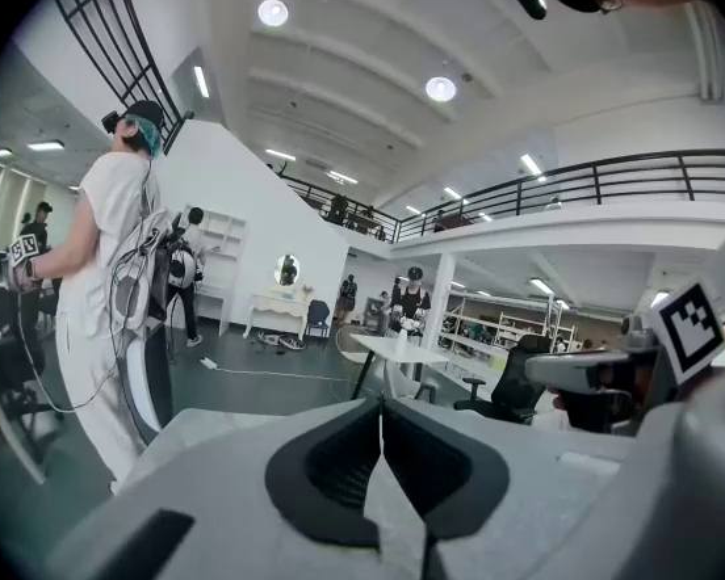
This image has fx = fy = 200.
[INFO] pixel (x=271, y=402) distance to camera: 163 centimeters
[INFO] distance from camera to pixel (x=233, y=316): 316 centimeters
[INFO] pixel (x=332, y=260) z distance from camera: 391 centimeters
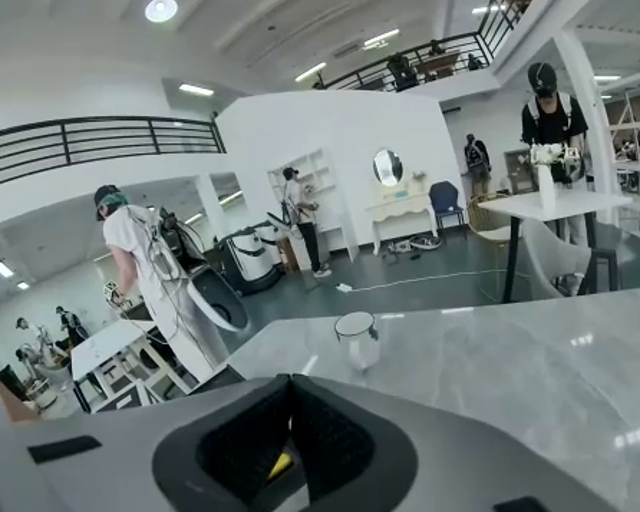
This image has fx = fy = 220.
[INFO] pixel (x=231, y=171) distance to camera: 410 centimeters
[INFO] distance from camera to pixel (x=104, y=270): 485 centimeters
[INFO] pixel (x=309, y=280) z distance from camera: 329 centimeters
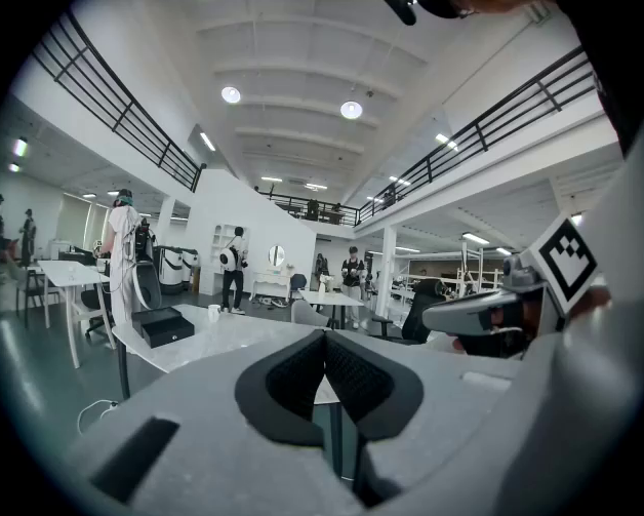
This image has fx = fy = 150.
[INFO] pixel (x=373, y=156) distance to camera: 495 centimeters
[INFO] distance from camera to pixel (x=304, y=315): 144 centimeters
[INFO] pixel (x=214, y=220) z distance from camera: 377 centimeters
